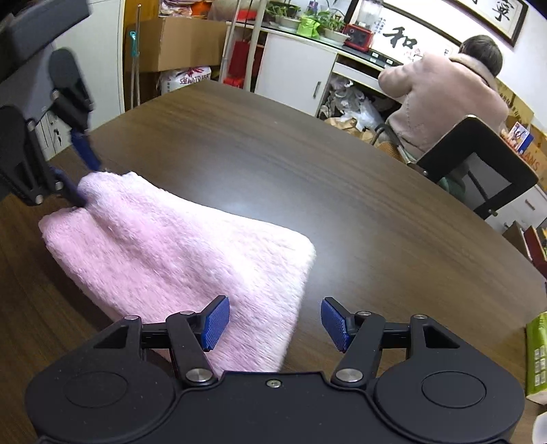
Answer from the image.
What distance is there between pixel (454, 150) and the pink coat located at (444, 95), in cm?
About 23.7 cm
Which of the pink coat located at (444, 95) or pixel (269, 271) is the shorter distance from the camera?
Pixel (269, 271)
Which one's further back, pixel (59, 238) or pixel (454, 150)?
Pixel (454, 150)
